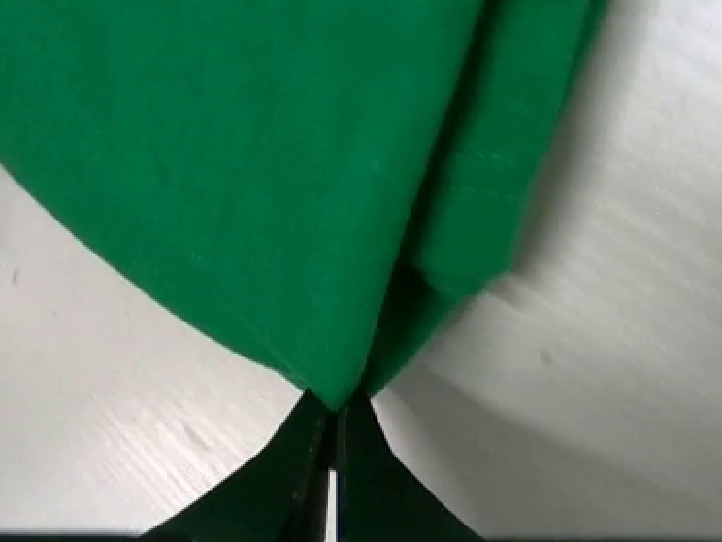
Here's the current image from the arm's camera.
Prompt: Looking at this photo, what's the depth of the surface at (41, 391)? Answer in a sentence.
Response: The surface at (41, 391) appears at a camera distance of 274 mm.

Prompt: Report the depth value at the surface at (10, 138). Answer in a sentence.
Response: The distance from the camera to the surface at (10, 138) is 186 mm.

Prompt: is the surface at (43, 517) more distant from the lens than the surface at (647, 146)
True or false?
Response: true

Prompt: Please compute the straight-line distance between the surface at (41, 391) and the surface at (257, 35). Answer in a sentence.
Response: A string stretched from the surface at (41, 391) to the surface at (257, 35) would measure 186 mm.

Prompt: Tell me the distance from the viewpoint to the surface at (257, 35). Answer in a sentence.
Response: From the lens, the surface at (257, 35) is about 141 mm away.

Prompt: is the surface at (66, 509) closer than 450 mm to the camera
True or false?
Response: true

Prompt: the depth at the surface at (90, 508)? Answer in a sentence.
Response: The distance between the lens and the surface at (90, 508) is 268 mm.

